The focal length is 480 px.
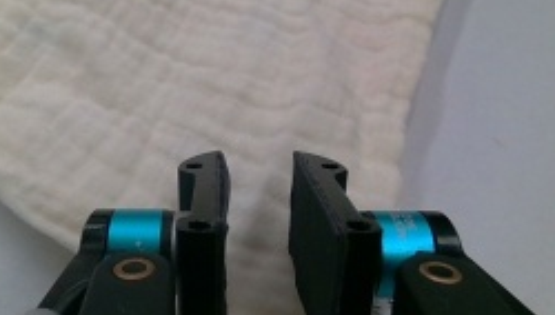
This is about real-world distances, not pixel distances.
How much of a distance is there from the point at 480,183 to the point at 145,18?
109mm

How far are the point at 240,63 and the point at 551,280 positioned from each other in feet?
0.333

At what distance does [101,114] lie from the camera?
0.123 metres

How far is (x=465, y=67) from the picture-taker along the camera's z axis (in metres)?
0.172

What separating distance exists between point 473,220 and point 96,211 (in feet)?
0.336

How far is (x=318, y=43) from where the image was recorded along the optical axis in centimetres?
15.8

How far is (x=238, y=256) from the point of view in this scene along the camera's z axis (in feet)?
0.321

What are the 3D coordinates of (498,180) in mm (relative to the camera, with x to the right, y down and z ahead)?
(63, 7, 148)

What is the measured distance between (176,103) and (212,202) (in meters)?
0.061

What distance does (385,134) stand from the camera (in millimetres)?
148

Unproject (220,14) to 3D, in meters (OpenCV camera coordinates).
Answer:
(-0.018, -0.045, 0.153)

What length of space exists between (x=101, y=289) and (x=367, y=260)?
39 millimetres

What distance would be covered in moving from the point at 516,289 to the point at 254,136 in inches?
3.02

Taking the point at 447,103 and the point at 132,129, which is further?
the point at 447,103

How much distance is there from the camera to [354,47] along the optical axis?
0.163 m

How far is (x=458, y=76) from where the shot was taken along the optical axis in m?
0.169

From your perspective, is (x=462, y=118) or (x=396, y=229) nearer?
(x=396, y=229)

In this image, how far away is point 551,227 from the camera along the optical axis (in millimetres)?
142

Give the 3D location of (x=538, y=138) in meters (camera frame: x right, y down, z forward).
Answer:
(0.079, -0.006, 0.160)

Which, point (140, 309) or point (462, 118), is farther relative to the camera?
point (462, 118)

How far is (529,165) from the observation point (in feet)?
0.503

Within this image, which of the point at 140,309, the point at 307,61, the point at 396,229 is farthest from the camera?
the point at 307,61

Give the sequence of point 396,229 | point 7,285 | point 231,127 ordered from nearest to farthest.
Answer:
1. point 396,229
2. point 7,285
3. point 231,127
